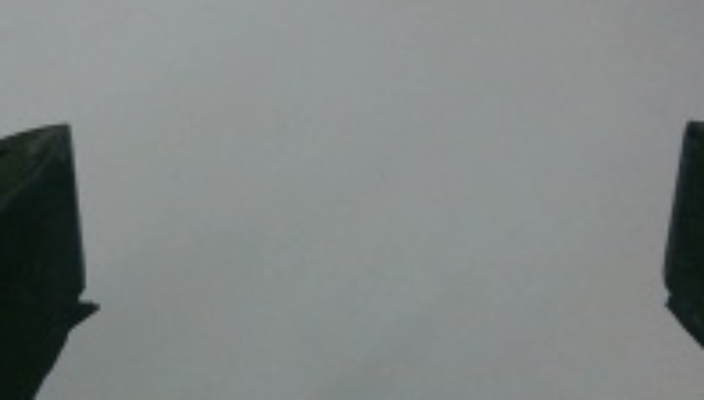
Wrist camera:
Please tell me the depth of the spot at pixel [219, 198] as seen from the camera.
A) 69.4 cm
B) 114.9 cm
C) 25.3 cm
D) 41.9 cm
C)
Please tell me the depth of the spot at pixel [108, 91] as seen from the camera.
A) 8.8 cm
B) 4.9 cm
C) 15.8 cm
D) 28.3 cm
D)
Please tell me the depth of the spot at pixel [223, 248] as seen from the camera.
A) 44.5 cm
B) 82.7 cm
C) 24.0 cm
C)
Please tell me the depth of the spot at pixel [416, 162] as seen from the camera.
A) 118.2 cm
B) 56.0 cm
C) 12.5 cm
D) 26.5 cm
D)
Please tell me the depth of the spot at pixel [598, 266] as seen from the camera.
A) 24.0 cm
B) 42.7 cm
A)
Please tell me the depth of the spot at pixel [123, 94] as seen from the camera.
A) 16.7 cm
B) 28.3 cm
B)
